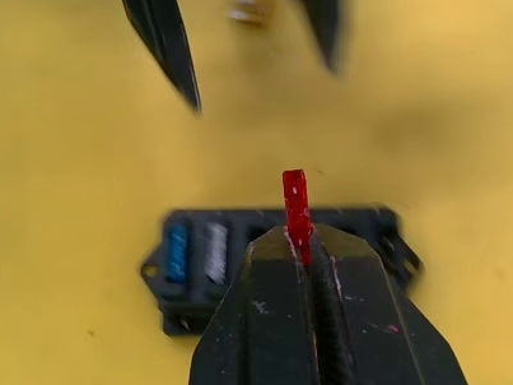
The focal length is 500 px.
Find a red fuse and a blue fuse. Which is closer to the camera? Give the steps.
Red fuse: pixel (299, 226), depth ≈ 9.1 cm
Blue fuse: pixel (177, 232), depth ≈ 18.7 cm
Comparison: 9.1 < 18.7
Answer: red fuse
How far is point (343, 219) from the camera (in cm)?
19.1
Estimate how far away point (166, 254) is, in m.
0.186
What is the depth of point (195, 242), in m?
0.188
